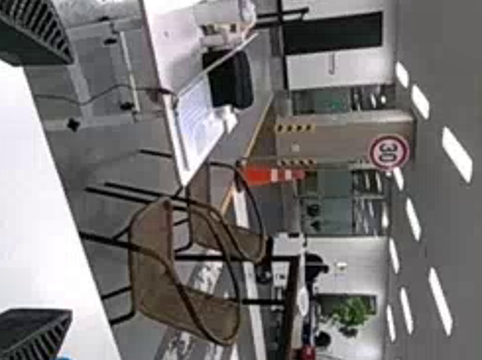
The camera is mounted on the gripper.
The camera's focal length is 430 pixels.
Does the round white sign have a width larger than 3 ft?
no
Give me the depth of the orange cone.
16.9 ft
